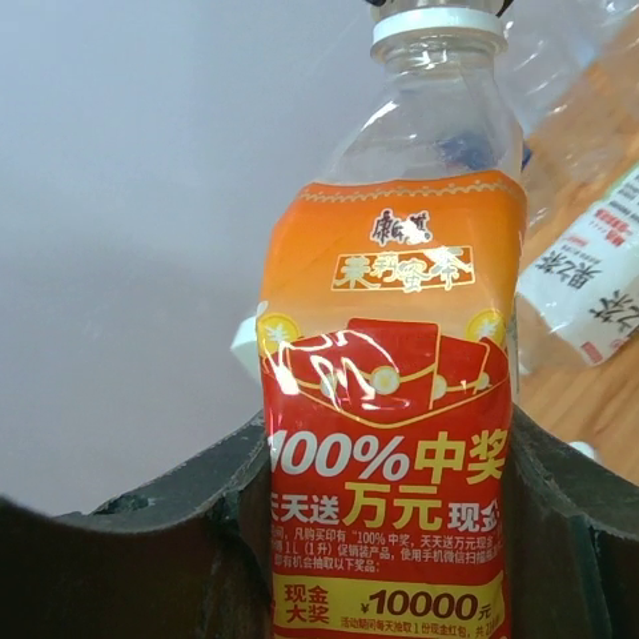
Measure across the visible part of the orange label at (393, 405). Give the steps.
True size ≈ 4.1 cm
Edges: (265, 405), (510, 405)
Size in the image = 510 − 265 = 245 px
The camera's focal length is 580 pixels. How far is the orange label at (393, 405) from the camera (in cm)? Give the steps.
Depth = focal length × true size / size in the image = 580 × 4.1 / 245 = 9.7 cm
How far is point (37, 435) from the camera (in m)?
0.617
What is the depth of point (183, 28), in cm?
54.2
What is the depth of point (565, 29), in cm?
53.5
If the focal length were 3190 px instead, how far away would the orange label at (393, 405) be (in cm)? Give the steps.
Depth = focal length × true size / size in the image = 3190 × 4.1 / 245 = 53.4 cm
